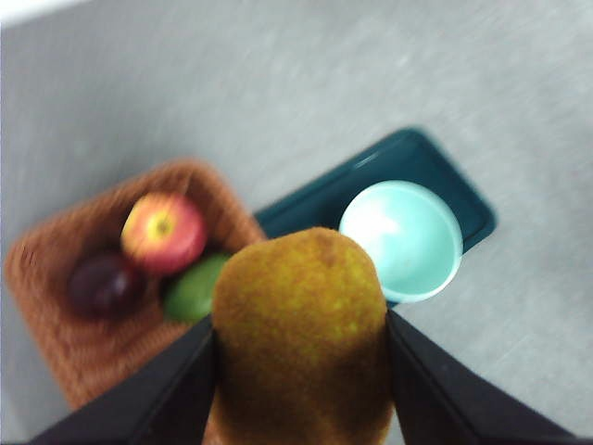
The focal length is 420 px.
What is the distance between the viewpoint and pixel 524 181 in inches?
20.77

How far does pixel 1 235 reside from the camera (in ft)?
1.353

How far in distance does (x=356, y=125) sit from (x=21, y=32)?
0.414m

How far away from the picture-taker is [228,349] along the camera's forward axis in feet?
0.348

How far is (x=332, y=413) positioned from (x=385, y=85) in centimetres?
51.2

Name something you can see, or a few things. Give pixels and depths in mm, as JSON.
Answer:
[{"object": "green fruit", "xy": [191, 290], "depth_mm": 360}, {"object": "golden-brown fruit", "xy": [302, 335], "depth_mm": 99}, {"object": "dark plate", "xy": [306, 208], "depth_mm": 469}, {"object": "red apple", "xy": [164, 233], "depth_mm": 357}, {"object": "dark purple fruit", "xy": [104, 285], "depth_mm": 345}, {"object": "teal bowl", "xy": [401, 238], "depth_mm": 463}]

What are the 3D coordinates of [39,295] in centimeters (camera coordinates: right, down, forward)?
(-22.1, 6.0, 35.3)

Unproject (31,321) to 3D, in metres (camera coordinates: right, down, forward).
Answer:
(-0.219, 0.079, 0.339)

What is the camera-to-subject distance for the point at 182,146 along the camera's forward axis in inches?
18.76

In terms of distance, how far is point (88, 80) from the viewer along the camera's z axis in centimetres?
48.9

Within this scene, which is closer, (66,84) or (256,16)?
(66,84)

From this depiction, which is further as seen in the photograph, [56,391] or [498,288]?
[498,288]

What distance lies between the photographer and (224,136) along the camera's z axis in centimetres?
48.9

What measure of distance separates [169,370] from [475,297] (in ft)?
1.438

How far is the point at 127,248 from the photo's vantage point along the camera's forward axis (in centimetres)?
35.8

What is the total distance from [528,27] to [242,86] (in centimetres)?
44.0

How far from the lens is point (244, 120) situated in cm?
50.0
